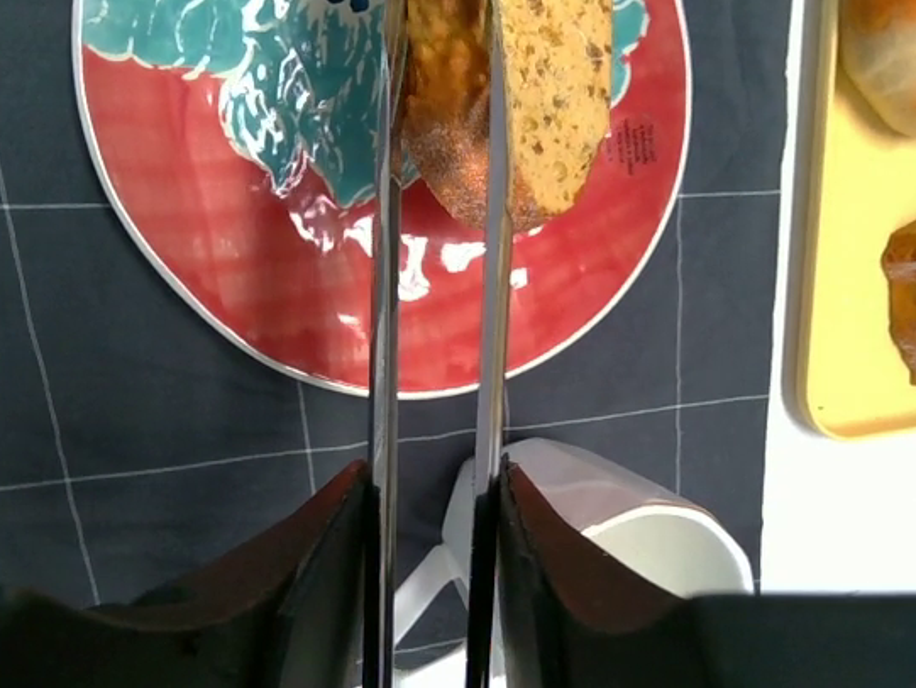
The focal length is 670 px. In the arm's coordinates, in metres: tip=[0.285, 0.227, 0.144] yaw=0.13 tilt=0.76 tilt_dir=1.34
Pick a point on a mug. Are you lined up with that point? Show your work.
Mug: pixel (632, 538)
Going straight down, the gripper lands at: (354, 396)
Error right in the image: about 0.084 m
Error up in the image: about -0.042 m
Image right, in the arm's axes = (cos(yaw), sin(yaw)) = (cos(0.13), sin(0.13)) = (0.992, 0.130)
Image up, in the arm's axes = (-sin(yaw), cos(yaw)) = (-0.130, 0.992)
Move = error right * image right + error up * image up = 0.084 * (0.992, 0.130) + (-0.042) * (-0.130, 0.992) = (0.089, -0.031) m
New position = tip + move = (0.285, 0.227) + (0.089, -0.031) = (0.374, 0.196) m
Length of the move = sqrt(0.089^2 + (-0.031)^2) = 0.094 m
Lined up (within 0.02 m)? 0.094 >= 0.02, so no
